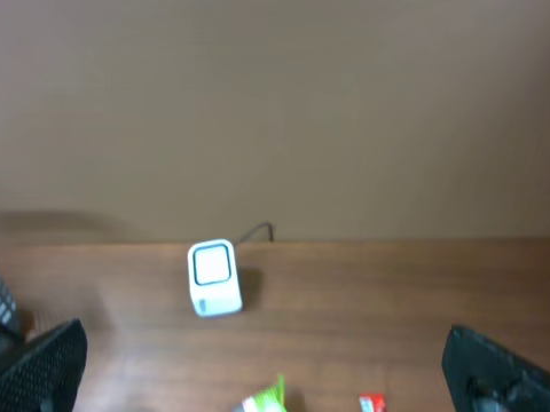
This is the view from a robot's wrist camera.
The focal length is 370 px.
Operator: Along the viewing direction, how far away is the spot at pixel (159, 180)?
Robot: The range from the camera to the spot at pixel (159, 180) is 76.8 centimetres.
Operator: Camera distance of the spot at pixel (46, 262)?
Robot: Measured from the camera, the spot at pixel (46, 262) is 88.8 centimetres away.
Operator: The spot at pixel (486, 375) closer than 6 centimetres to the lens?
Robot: No
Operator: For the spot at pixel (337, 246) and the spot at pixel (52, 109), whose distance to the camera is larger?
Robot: Seen from the camera, of the spot at pixel (337, 246) and the spot at pixel (52, 109) the further one is the spot at pixel (337, 246).
